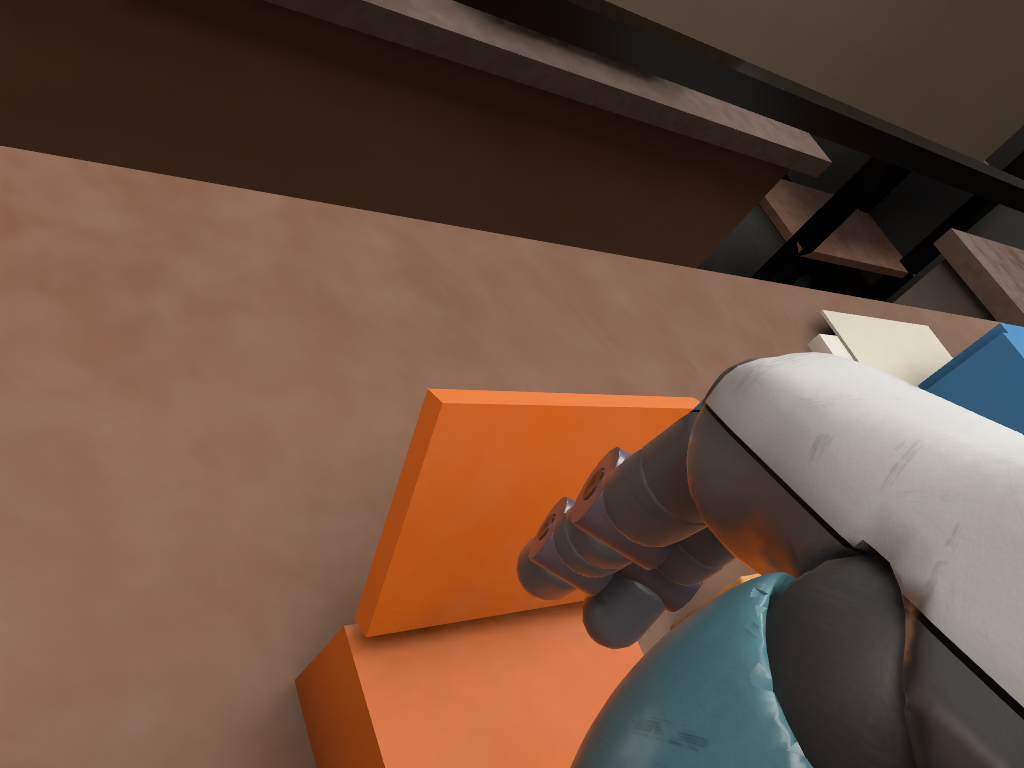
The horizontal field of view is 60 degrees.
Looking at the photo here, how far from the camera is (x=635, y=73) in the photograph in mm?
1818

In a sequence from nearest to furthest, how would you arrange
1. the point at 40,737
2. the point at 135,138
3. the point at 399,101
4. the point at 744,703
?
the point at 744,703 < the point at 40,737 < the point at 135,138 < the point at 399,101

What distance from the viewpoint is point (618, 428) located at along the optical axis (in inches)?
13.52

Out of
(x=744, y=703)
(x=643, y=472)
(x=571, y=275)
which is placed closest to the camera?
(x=744, y=703)

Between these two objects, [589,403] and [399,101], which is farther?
[399,101]

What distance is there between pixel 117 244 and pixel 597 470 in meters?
0.34

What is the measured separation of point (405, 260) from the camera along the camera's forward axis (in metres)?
0.57

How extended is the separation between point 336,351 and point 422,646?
0.20 meters

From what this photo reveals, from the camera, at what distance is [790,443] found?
11.9 centimetres

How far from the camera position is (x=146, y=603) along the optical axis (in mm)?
346

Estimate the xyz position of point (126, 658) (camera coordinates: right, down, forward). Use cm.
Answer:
(-14.3, 10.2, 32.9)

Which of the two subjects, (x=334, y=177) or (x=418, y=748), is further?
(x=334, y=177)

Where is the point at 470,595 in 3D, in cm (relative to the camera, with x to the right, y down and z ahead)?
(-1.6, 8.1, 34.1)

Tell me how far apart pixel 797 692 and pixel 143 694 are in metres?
0.30

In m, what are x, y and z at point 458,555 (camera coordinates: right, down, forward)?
(-0.020, 0.063, 0.326)

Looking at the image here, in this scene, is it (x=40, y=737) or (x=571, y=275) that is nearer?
(x=40, y=737)

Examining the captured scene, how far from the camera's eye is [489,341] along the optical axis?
568mm

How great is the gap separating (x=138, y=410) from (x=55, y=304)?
66mm

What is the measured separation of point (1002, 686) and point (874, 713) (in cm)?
1.4

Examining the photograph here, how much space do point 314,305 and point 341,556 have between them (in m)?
0.16

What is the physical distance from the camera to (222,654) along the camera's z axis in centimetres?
34.9

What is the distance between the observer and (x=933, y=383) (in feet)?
2.66

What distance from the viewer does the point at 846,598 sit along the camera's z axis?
91 millimetres
